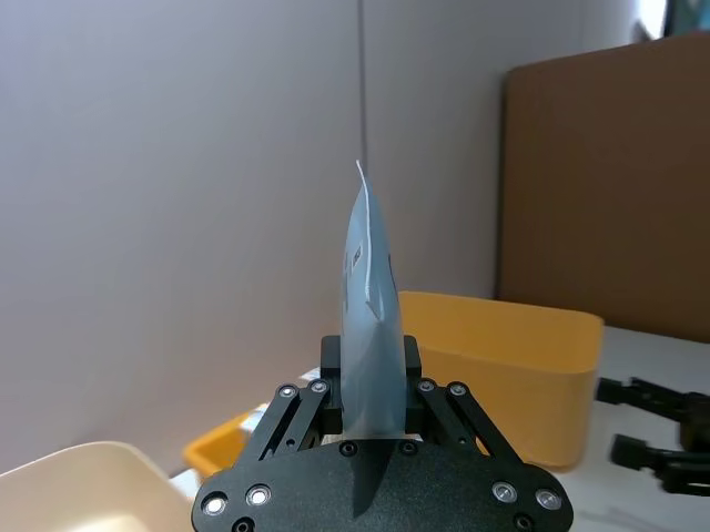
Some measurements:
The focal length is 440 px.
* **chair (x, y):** Not found.
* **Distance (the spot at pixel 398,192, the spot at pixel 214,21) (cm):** 35.9
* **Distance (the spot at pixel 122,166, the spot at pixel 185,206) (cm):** 6.8
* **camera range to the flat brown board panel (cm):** 79.3
